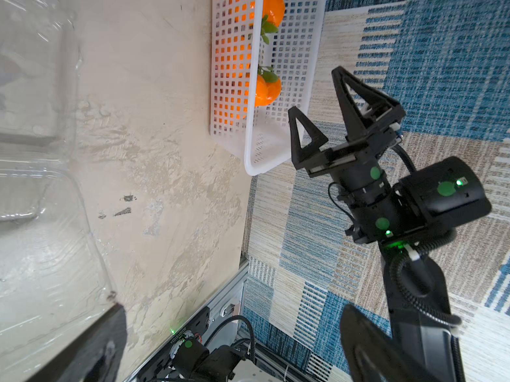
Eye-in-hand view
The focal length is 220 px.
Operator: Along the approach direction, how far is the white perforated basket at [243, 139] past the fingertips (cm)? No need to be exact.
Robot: 26 centimeters ahead.
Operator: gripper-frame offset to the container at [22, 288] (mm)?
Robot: Shift 214 millimeters to the left, 94 millimeters down and 92 millimeters forward.
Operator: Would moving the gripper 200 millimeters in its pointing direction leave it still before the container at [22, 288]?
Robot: no
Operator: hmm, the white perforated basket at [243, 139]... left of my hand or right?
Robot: right
